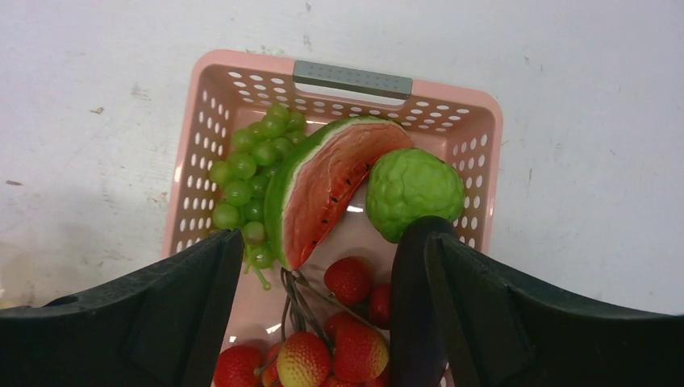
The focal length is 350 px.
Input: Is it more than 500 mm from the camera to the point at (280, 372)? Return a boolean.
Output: False
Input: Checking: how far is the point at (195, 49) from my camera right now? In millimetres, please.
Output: Approximately 309 mm.
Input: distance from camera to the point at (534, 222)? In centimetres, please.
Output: Approximately 32.2 cm.
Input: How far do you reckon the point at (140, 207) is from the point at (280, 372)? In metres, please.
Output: Approximately 0.184 m.
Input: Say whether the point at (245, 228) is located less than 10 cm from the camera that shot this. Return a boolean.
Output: False
